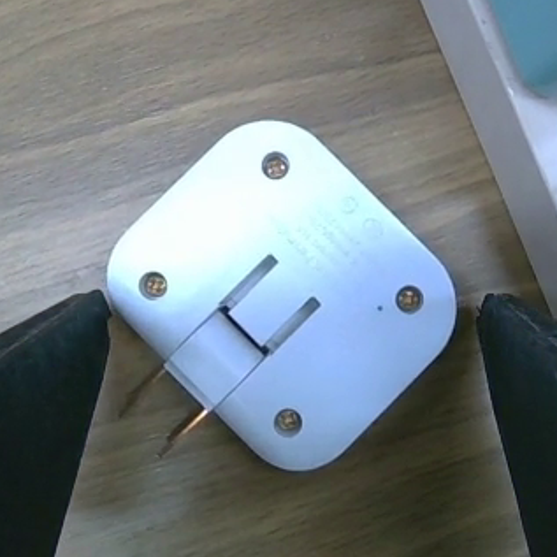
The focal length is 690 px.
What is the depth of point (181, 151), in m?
0.16
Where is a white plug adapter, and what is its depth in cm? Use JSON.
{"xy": [278, 289], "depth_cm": 14.5}
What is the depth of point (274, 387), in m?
0.14
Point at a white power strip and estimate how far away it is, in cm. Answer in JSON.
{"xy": [533, 136], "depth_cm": 13.4}
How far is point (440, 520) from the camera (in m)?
0.16
